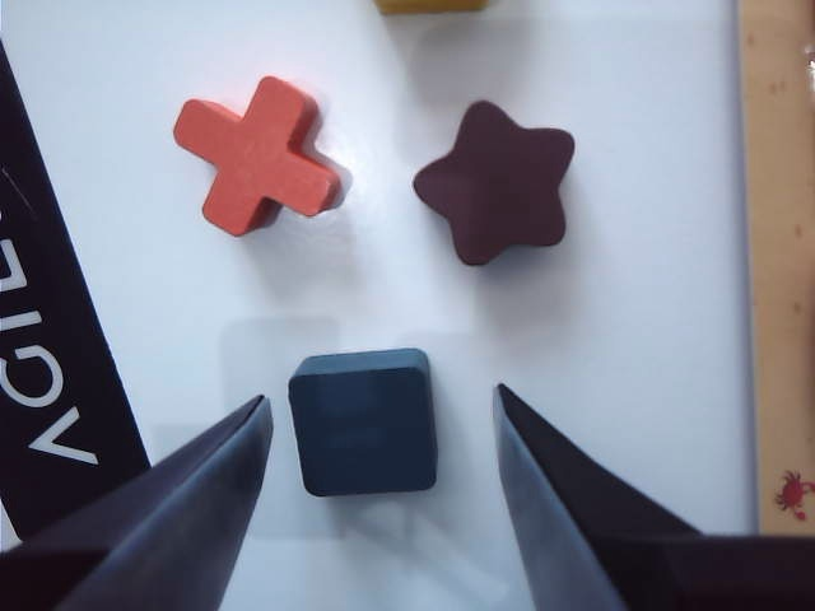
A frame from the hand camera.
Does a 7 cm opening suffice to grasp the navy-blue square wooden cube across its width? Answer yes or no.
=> Yes
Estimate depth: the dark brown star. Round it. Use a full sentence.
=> The dark brown star is at a depth of 12 cm.
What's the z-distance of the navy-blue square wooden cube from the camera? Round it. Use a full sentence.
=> The navy-blue square wooden cube has a depth from the camera of 14 cm.
